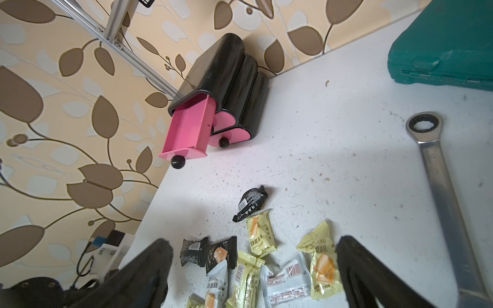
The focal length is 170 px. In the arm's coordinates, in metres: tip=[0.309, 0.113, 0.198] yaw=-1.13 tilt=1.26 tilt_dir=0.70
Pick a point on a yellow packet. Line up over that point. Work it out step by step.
Yellow packet: at (261, 234)
Where the gripper would land: (347, 283)
Gap right in the picture ~ -0.114 m
Gap up in the picture ~ 0.067 m
Picture right, in the arm's axes = (cos(yaw), sin(yaw)) = (cos(-1.13), sin(-1.13)) = (0.427, -0.904)
Picture up, in the arm's axes = (-sin(yaw), cos(yaw)) = (0.904, 0.427)
Move = gap right * picture right + gap up * picture up = -0.114 * (0.427, -0.904) + 0.067 * (0.904, 0.427) = (0.012, 0.132) m
Goal = tip + move = (0.309, 0.113) + (0.012, 0.132) = (0.321, 0.245) m
Distance to move = sqrt(0.012**2 + 0.132**2) = 0.133 m
Lined up already (within 0.02 m)? 0.133 >= 0.02, so no
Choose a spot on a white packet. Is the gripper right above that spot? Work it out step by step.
White packet: at (216, 294)
Where the gripper would land: (347, 283)
Gap right in the picture ~ -0.199 m
Gap up in the picture ~ -0.008 m
Picture right, in the arm's axes = (cos(yaw), sin(yaw)) = (cos(-1.13), sin(-1.13)) = (0.427, -0.904)
Picture up, in the arm's axes = (-sin(yaw), cos(yaw)) = (0.904, 0.427)
Move = gap right * picture right + gap up * picture up = -0.199 * (0.427, -0.904) + (-0.008) * (0.904, 0.427) = (-0.092, 0.176) m
Goal = tip + move = (0.309, 0.113) + (-0.092, 0.176) = (0.217, 0.289) m
Distance to move = sqrt((-0.092)**2 + 0.176**2) = 0.199 m
Lined up (within 0.02 m)? 0.199 >= 0.02, so no
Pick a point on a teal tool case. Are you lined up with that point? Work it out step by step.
Teal tool case: at (440, 53)
Where the gripper would land: (347, 283)
Gap right in the picture ~ 0.195 m
Gap up in the picture ~ 0.204 m
Picture right, in the arm's axes = (cos(yaw), sin(yaw)) = (cos(-1.13), sin(-1.13)) = (0.427, -0.904)
Picture up, in the arm's axes = (-sin(yaw), cos(yaw)) = (0.904, 0.427)
Move = gap right * picture right + gap up * picture up = 0.195 * (0.427, -0.904) + 0.204 * (0.904, 0.427) = (0.268, -0.089) m
Goal = tip + move = (0.309, 0.113) + (0.268, -0.089) = (0.577, 0.024) m
Distance to move = sqrt(0.268**2 + (-0.089)**2) = 0.282 m
Lined up (within 0.02 m)? 0.282 >= 0.02, so no
